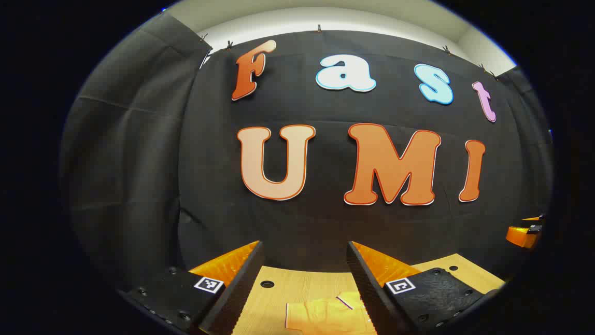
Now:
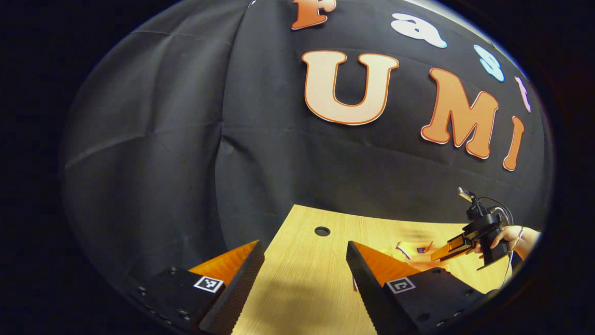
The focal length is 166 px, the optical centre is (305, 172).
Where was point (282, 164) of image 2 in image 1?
[229, 231]
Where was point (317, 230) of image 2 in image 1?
[263, 283]
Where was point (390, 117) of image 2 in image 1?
[312, 188]
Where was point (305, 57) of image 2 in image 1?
[239, 135]
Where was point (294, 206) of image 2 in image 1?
hidden
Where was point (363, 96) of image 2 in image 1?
[285, 172]
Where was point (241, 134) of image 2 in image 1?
[194, 206]
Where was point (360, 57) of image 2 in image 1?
[282, 131]
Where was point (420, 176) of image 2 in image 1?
[355, 236]
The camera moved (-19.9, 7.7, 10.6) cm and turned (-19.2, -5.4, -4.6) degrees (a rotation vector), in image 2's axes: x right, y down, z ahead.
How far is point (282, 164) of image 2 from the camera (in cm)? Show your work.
In image 1: (229, 231)
Lens distortion: too large to triangulate
Depth ~ 62.8 cm
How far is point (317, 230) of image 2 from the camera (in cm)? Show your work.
In image 1: (263, 283)
Lens distortion: too large to triangulate
Depth ~ 56.1 cm
